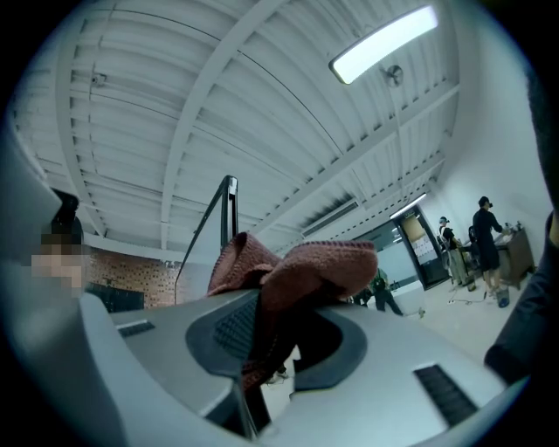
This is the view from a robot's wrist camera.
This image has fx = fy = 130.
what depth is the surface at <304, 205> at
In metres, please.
2.521 metres
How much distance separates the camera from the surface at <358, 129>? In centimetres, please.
128.0 centimetres
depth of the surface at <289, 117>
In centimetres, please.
110.2 centimetres
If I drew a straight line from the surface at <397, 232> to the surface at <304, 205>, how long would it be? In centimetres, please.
369.5 centimetres
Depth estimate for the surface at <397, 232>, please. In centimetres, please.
350.3 centimetres
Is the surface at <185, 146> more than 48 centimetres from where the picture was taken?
yep
